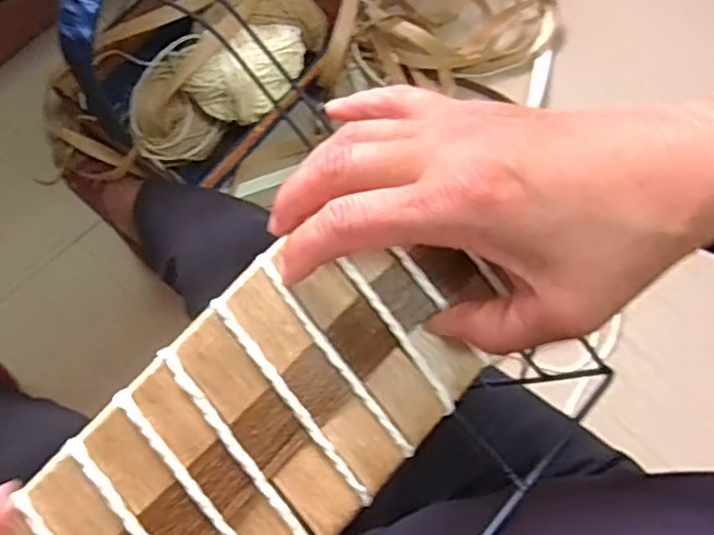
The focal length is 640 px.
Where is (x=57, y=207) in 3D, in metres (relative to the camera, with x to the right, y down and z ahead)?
(-0.472, -0.094, 0.931)

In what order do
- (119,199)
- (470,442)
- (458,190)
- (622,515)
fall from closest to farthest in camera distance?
(458,190) → (622,515) → (470,442) → (119,199)

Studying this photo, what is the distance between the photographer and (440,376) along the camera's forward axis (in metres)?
0.29

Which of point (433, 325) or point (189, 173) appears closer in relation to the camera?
point (433, 325)

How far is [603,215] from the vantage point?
0.23 metres

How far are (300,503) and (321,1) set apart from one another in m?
0.87

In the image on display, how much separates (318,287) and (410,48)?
858 millimetres

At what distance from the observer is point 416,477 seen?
0.51m

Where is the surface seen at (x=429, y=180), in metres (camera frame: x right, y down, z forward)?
(0.024, -0.031, 0.232)

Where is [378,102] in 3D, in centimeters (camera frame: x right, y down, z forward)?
(0.8, -7.5, 29.5)

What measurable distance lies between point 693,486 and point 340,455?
0.463ft

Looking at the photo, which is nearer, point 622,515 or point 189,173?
point 622,515

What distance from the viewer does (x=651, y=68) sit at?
145.6 centimetres

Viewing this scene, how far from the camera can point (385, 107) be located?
29.4 cm

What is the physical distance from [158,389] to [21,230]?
2.632 ft

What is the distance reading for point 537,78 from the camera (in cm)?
108.9

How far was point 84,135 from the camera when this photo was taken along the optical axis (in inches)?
34.24

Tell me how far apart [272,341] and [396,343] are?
5.4cm

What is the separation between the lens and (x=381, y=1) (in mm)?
1079

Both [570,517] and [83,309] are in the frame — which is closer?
[570,517]

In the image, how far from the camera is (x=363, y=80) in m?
1.05

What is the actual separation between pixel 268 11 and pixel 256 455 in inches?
30.61

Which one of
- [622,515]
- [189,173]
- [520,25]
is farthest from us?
[520,25]
